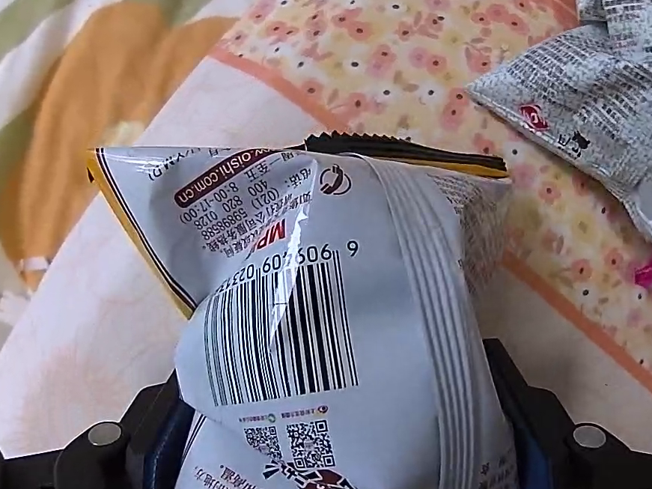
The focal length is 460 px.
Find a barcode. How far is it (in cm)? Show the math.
Location: (275, 332)
Edges: (266, 272), (286, 397)
Size in the image = √((286 - 266)² + (397 - 272)²) = 127 px
Physical size ≈ 2.2 cm
Distance = focal length · physical size / size in the image = 460 · 2.2 / 127 = 8.0 cm
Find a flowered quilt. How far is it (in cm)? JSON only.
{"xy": [39, 4], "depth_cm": 35.4}
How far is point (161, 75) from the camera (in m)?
0.344
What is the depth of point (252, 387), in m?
0.072
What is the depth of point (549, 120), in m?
0.148
